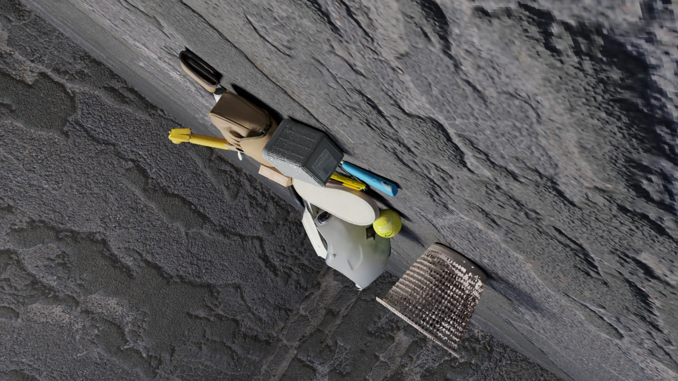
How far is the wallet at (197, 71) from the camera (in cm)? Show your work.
Opposite edges: (179, 52), (218, 86)
True size across the line of sight ≈ 10.5 cm
Apparent size = √((218 - 179)² + (86 - 52)²) = 52 px
Focal length ≈ 490 px
Depth = focal length × true size / apparent size = 490 × 10.5 / 52 = 98.9 cm
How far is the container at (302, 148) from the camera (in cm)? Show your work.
Opposite edges: (273, 132), (332, 174)
True size across the line of sight ≈ 13.3 cm
Apparent size = √((332 - 273)² + (174 - 132)²) = 72 px
Depth = focal length × true size / apparent size = 490 × 13.3 / 72 = 90.5 cm
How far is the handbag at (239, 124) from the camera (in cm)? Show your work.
Opposite edges: (223, 92), (272, 166)
True size across the line of sight ≈ 18.8 cm
Apparent size = √((272 - 223)² + (166 - 92)²) = 89 px
Depth = focal length × true size / apparent size = 490 × 18.8 / 89 = 103.5 cm
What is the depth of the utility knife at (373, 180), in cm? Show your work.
Opposite edges: (341, 164), (397, 192)
True size across the line of sight ≈ 11.9 cm
Apparent size = √((397 - 341)² + (192 - 164)²) = 63 px
Depth = focal length × true size / apparent size = 490 × 11.9 / 63 = 92.6 cm
